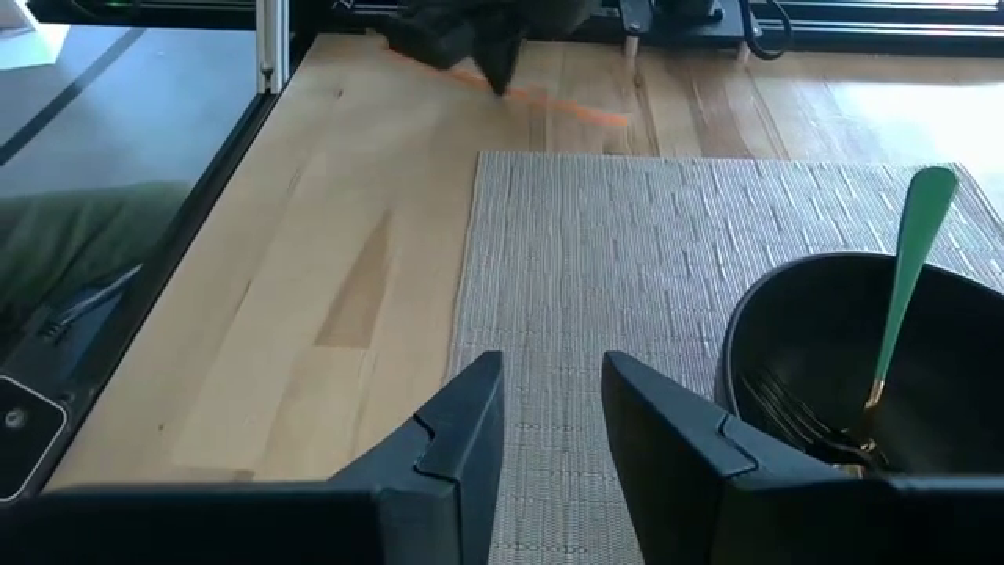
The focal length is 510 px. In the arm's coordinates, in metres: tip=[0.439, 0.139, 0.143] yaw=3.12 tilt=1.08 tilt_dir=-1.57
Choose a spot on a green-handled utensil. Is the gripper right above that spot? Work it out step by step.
Green-handled utensil: at (907, 269)
Where the gripper would land: (548, 551)
Offset right in the picture: about 0.158 m
Offset up in the picture: about 0.092 m
Picture right, in the arm's axes = (cos(yaw), sin(yaw)) = (cos(3.12), sin(3.12)) = (-1.000, 0.022)
Picture up, in the arm's axes = (-sin(yaw), cos(yaw)) = (-0.022, -1.000)
Move = offset right * picture right + offset up * picture up = 0.158 * (-1.000, 0.022) + 0.092 * (-0.022, -1.000) = (-0.160, -0.089) m
New position = tip + move = (0.439, 0.139) + (-0.160, -0.089) = (0.279, 0.050) m
Distance to move = sqrt((-0.160)^2 + (-0.089)^2) = 0.183 m
Lined up (within 0.02 m)? 0.183 >= 0.02, so no
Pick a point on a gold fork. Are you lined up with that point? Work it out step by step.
Gold fork: at (793, 416)
Where the gripper would land: (548, 551)
Offset right in the picture: about 0.114 m
Offset up in the picture: about 0.050 m
Picture right, in the arm's axes = (cos(yaw), sin(yaw)) = (cos(3.12), sin(3.12)) = (-1.000, 0.022)
Picture up, in the arm's axes = (-sin(yaw), cos(yaw)) = (-0.022, -1.000)
Move = offset right * picture right + offset up * picture up = 0.114 * (-1.000, 0.022) + 0.050 * (-0.022, -1.000) = (-0.115, -0.047) m
New position = tip + move = (0.439, 0.139) + (-0.115, -0.047) = (0.324, 0.092) m
Distance to move = sqrt((-0.115)^2 + (-0.047)^2) = 0.124 m
Lined up (within 0.02 m)? 0.124 >= 0.02, so no
